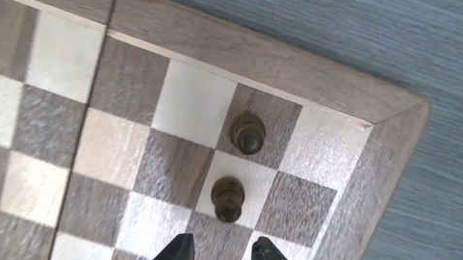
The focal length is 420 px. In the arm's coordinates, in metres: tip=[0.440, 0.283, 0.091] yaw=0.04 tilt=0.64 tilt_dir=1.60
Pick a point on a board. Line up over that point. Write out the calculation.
Board: pixel (98, 81)
Going straight down, the gripper lands at: (220, 219)
Error right in the image ~ -0.052 m
Error up in the image ~ 0.058 m
Image right, in the arm's axes = (cos(yaw), sin(yaw)) = (cos(0.04), sin(0.04)) = (0.999, 0.040)
Image up, in the arm's axes = (-sin(yaw), cos(yaw)) = (-0.040, 0.999)
Move = error right * image right + error up * image up = -0.052 * (0.999, 0.040) + 0.058 * (-0.040, 0.999) = (-0.054, 0.056) m
New position = tip + move = (0.440, 0.283) + (-0.054, 0.056) = (0.386, 0.339) m
Distance to move = sqrt((-0.054)**2 + 0.056**2) = 0.078 m
Lined up to begin with (within 0.02 m)? 0.078 >= 0.02, so no
